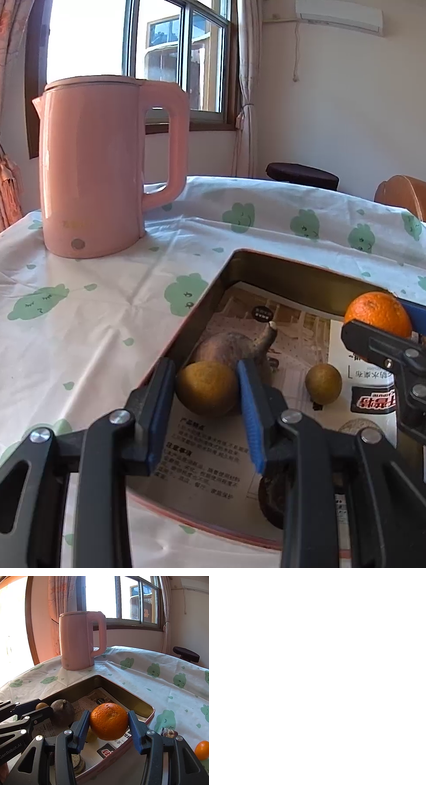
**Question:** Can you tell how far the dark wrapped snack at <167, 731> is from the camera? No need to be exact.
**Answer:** 11 centimeters

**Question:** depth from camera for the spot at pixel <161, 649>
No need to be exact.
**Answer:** 190 centimeters

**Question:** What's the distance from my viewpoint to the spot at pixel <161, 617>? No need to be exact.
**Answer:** 156 centimeters

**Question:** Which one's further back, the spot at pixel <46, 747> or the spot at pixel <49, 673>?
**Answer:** the spot at pixel <49, 673>

